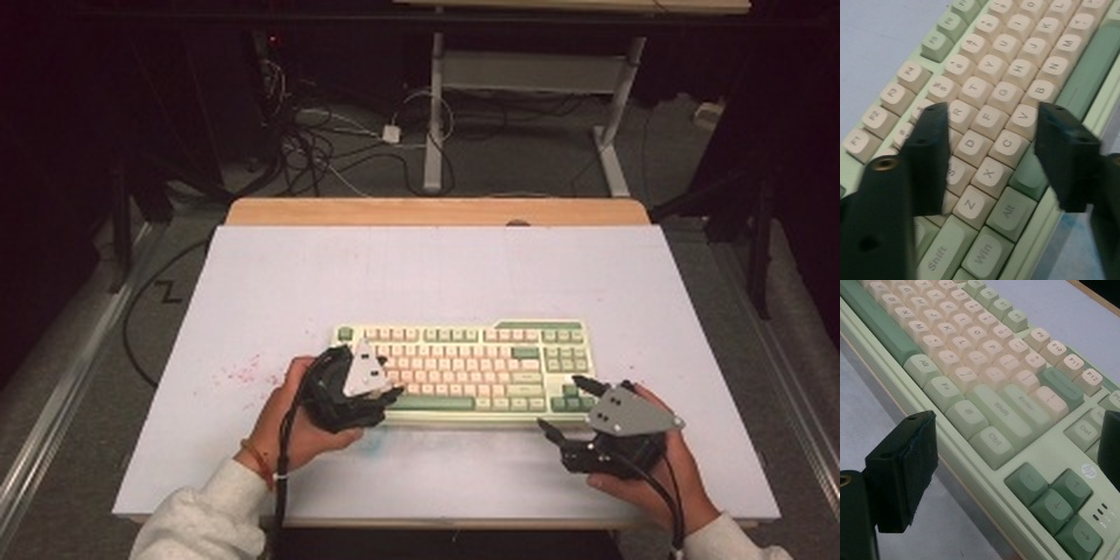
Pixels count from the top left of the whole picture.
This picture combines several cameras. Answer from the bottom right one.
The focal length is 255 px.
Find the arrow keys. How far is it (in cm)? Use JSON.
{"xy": [1054, 495], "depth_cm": 13.3}
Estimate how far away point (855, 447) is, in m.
0.148
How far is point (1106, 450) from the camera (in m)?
0.095
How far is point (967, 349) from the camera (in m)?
0.187
